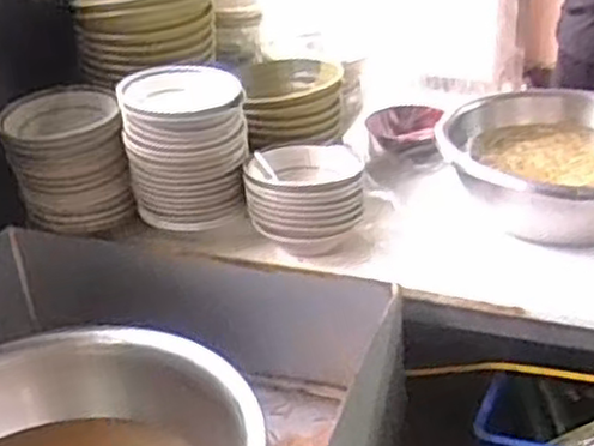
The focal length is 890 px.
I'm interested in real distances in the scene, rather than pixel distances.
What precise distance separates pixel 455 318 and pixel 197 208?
401mm

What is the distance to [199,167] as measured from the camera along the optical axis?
1283 millimetres

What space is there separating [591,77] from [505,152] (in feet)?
2.709

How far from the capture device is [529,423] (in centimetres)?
126.4

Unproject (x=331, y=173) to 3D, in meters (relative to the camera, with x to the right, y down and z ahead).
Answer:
(0.052, -0.069, 1.282)

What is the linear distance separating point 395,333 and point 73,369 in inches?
15.72

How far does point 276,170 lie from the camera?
4.228ft

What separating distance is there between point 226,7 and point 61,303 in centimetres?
57.2

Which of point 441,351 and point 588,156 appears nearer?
point 588,156

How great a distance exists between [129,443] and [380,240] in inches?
19.96

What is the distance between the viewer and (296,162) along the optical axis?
1.285 m

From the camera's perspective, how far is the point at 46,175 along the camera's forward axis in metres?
1.313

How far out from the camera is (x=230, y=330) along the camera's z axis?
1.341m

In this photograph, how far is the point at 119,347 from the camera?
107.9cm

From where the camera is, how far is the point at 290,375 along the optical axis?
130.3 cm

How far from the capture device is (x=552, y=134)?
1.469 m

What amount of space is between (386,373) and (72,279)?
0.539 meters

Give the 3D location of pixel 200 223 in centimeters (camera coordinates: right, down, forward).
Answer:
(-13.5, 0.3, 130.7)

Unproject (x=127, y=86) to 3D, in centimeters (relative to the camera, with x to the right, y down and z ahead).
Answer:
(-22.6, -18.1, 126.0)
